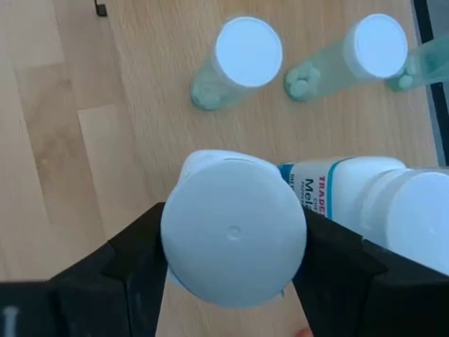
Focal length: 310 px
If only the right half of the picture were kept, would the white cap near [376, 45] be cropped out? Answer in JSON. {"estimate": "no"}
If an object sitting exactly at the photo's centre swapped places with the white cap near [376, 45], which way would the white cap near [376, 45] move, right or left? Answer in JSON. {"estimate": "left"}
